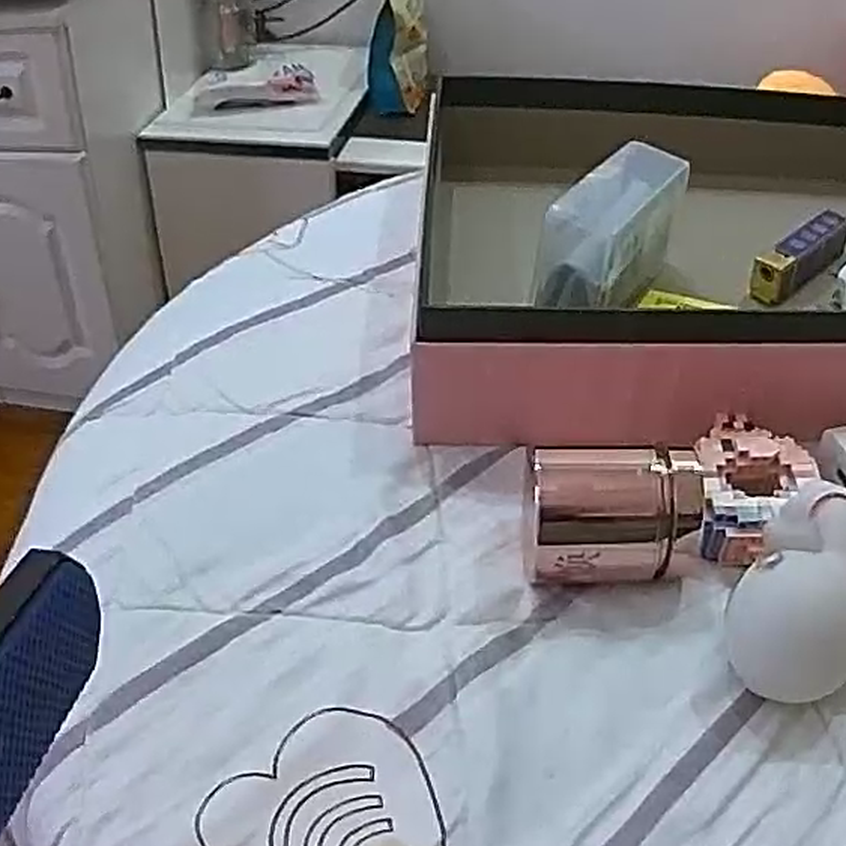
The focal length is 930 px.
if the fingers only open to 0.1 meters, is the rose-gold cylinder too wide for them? no
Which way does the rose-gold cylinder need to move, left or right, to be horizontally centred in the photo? left
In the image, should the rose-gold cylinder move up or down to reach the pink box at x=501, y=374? up
